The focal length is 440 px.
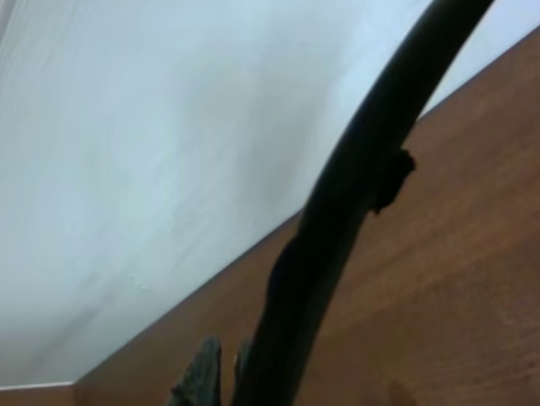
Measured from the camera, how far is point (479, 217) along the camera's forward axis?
1.297ft

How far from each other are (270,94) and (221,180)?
11.9 centimetres

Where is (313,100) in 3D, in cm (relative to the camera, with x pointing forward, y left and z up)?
(38.9, -3.7, 9.0)

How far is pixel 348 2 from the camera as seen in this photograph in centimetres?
31.3

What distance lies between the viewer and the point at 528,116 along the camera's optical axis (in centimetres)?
38.1

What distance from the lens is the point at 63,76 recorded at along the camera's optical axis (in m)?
0.295

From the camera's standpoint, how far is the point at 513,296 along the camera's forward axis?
1.199 feet

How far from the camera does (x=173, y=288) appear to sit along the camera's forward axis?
0.650 meters

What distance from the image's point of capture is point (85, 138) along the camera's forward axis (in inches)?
13.73

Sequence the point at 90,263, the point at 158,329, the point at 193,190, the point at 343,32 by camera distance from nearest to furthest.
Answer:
the point at 343,32, the point at 193,190, the point at 90,263, the point at 158,329

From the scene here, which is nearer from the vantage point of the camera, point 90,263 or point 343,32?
point 343,32

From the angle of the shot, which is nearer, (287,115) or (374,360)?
(287,115)

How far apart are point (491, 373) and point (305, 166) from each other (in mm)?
247

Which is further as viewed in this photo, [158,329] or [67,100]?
[158,329]

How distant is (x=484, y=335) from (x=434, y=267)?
0.068 metres

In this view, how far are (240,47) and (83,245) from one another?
11.78 inches

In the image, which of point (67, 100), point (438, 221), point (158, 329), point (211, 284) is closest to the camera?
point (67, 100)

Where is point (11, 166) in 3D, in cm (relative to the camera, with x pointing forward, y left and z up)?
(35.1, 21.6, 3.0)

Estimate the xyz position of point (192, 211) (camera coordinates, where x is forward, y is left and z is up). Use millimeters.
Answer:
(489, 87, -10)

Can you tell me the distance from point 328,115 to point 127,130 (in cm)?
18.2

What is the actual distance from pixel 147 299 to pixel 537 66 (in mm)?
558

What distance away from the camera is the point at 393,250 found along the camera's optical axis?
447 mm

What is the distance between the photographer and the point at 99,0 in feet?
0.848
